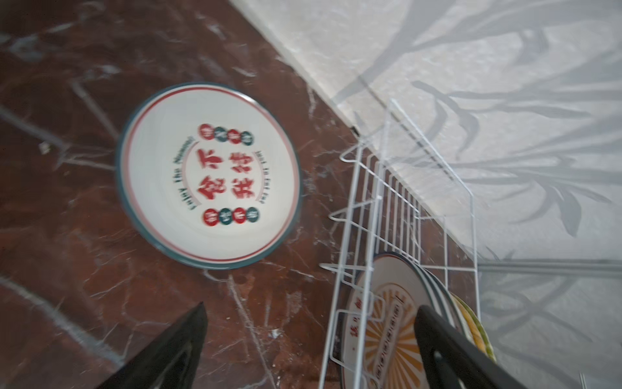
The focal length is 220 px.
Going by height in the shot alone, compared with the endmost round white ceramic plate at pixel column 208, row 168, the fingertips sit lower.
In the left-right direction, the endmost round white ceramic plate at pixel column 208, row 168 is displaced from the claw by 11.6 cm left.
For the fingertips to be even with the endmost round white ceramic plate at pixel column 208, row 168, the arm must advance 17.2 cm.
